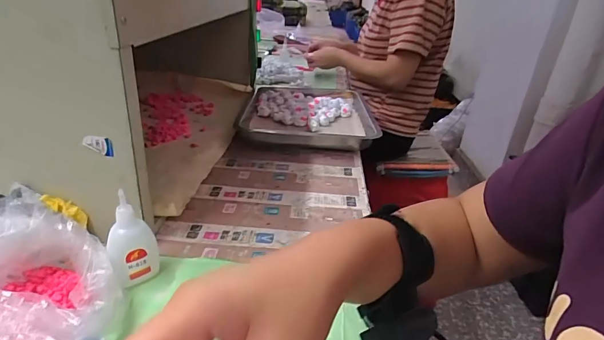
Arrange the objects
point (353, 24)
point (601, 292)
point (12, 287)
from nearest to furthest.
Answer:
point (601, 292), point (12, 287), point (353, 24)

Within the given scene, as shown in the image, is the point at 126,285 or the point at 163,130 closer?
the point at 126,285

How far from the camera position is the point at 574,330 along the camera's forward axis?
0.189 metres

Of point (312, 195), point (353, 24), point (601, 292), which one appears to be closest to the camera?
point (601, 292)

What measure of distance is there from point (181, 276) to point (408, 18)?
64.2 centimetres

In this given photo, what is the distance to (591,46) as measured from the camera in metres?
1.203

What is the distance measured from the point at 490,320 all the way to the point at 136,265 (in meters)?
0.306

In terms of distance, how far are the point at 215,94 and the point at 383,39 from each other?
1.222 feet

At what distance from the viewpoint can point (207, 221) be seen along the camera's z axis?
465mm

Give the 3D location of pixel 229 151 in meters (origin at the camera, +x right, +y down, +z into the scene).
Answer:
(-0.118, -0.030, 0.615)

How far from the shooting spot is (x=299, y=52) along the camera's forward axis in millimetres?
1120

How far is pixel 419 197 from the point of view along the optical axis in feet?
3.374

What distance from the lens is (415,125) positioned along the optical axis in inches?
37.40

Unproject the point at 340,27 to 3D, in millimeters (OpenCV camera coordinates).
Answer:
(215, -795, 2119)

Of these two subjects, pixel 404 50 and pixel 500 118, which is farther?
pixel 500 118

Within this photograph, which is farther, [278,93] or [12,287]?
[278,93]

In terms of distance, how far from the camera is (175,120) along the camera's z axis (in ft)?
2.354

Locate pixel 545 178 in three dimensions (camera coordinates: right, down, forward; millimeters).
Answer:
(163, 6, 254)

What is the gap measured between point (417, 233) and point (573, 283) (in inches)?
3.88

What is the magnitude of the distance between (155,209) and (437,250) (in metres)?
0.314

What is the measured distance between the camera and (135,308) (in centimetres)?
33.8

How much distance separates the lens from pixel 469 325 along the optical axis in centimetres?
28.0

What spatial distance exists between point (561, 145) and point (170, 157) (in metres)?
0.492
